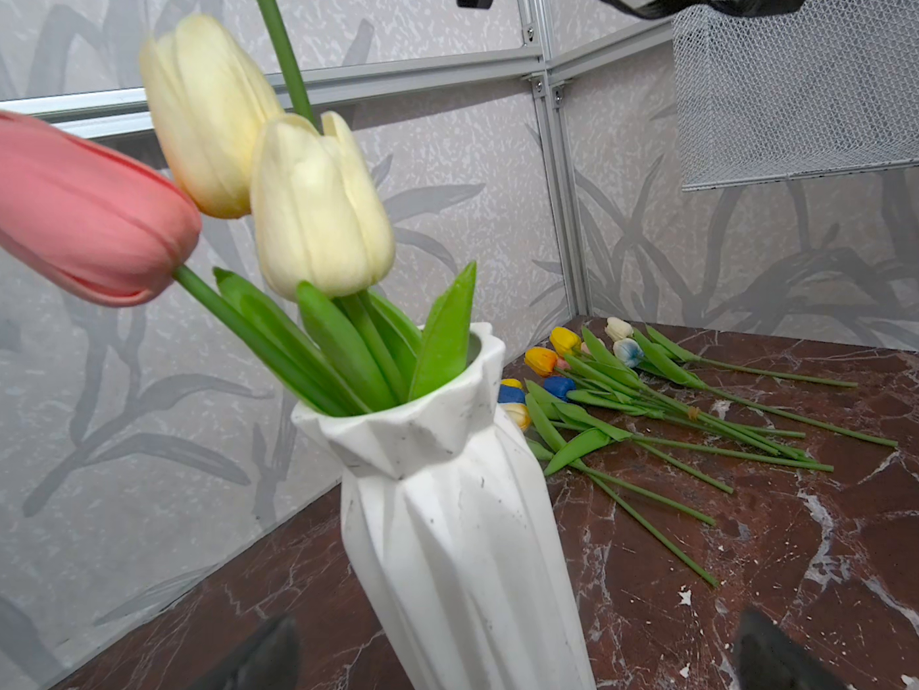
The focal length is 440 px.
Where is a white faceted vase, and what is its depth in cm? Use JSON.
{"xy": [450, 532], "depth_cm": 14.1}
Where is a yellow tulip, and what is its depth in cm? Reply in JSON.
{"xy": [564, 338], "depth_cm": 60.1}
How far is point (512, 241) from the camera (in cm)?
74.1
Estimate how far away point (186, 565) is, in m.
0.477
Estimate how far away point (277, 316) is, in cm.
13.5
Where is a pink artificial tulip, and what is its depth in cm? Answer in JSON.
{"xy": [77, 209], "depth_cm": 9.8}
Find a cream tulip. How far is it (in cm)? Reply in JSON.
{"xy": [208, 93], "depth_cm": 10.8}
